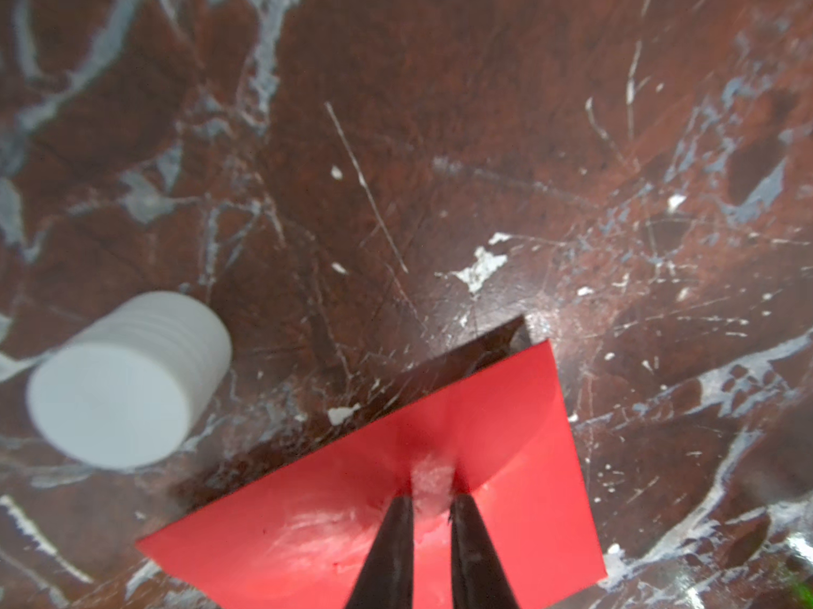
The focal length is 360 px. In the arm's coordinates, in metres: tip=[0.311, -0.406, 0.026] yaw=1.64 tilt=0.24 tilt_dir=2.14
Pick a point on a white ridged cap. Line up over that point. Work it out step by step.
White ridged cap: at (127, 380)
Spot straight below the gripper: (428, 494)
Gap right in the picture ≈ -0.054 m
Gap up in the picture ≈ 0.050 m
Picture right, in the arm's axes = (cos(yaw), sin(yaw)) = (cos(1.64), sin(1.64)) = (-0.069, 0.998)
Picture up, in the arm's axes = (-sin(yaw), cos(yaw)) = (-0.998, -0.069)
Move = gap right * picture right + gap up * picture up = -0.054 * (-0.069, 0.998) + 0.050 * (-0.998, -0.069) = (-0.046, -0.057) m
New position = tip + move = (0.311, -0.406) + (-0.046, -0.057) = (0.265, -0.463) m
Distance to move = sqrt((-0.046)^2 + (-0.057)^2) = 0.073 m
Lined up before moving (within 0.02 m)? 0.073 >= 0.02, so no
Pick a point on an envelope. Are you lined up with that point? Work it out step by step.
Envelope: at (343, 525)
Spot straight below the gripper: (428, 494)
Gap right in the picture ≈ -0.024 m
Gap up in the picture ≈ -0.006 m
Picture right, in the arm's axes = (cos(yaw), sin(yaw)) = (cos(1.64), sin(1.64)) = (-0.069, 0.998)
Picture up, in the arm's axes = (-sin(yaw), cos(yaw)) = (-0.998, -0.069)
Move = gap right * picture right + gap up * picture up = -0.024 * (-0.069, 0.998) + (-0.006) * (-0.998, -0.069) = (0.008, -0.024) m
New position = tip + move = (0.311, -0.406) + (0.008, -0.024) = (0.319, -0.430) m
Distance to move = sqrt(0.008^2 + (-0.024)^2) = 0.025 m
Lined up (within 0.02 m)? 0.025 >= 0.02, so no
